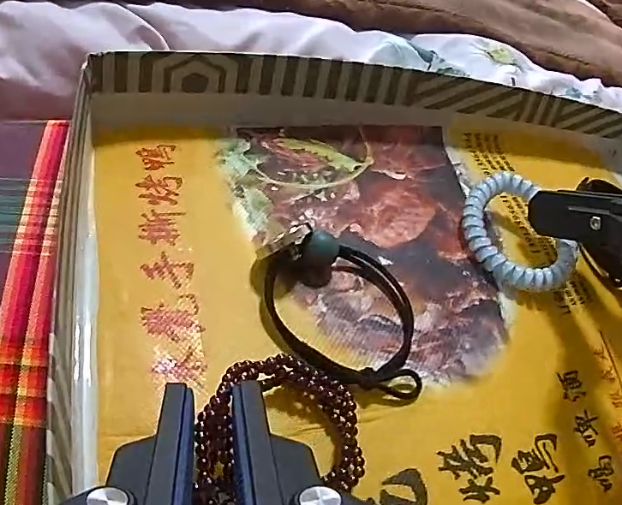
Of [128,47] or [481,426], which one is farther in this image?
[128,47]

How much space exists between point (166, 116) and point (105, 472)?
0.148 meters

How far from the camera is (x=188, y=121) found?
217 millimetres

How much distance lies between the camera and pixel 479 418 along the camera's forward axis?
161mm

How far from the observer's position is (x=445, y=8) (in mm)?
533

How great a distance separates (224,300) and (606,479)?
0.154 meters

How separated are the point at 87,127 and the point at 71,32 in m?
0.217

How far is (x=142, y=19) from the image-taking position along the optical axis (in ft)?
1.226

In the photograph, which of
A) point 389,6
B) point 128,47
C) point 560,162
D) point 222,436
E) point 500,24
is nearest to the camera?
point 222,436

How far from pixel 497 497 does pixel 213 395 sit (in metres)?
0.094

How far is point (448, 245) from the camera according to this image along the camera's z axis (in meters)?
0.207

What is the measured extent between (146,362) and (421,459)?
0.087m

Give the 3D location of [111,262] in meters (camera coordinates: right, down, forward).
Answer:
(-0.065, 0.003, 0.165)

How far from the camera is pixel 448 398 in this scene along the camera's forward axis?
0.163 metres

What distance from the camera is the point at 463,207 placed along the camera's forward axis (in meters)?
0.227

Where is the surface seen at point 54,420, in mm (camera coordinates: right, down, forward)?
(-53, 36, 98)

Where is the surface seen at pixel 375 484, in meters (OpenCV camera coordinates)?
(0.020, 0.065, 0.139)

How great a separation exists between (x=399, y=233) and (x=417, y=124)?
0.078 meters

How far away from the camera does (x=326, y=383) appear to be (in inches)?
5.92

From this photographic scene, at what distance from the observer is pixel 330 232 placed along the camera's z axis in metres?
0.196

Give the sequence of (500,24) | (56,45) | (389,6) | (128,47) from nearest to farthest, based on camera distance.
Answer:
1. (56,45)
2. (128,47)
3. (389,6)
4. (500,24)

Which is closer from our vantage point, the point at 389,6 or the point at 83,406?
the point at 83,406

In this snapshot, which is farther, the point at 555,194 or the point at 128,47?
the point at 128,47
